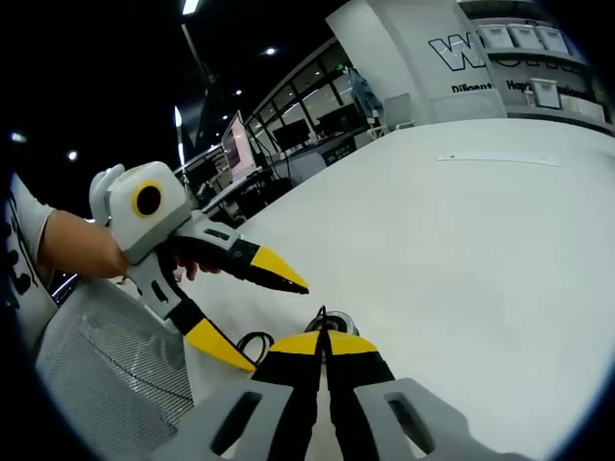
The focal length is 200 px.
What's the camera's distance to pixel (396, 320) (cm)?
14.1 centimetres.
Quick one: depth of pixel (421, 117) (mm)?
1788 millimetres.
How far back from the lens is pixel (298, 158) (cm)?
221.3 centimetres.
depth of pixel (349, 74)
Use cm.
179.5 centimetres.
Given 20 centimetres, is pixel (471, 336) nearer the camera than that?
Yes.
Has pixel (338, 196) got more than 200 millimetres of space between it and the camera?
Yes.
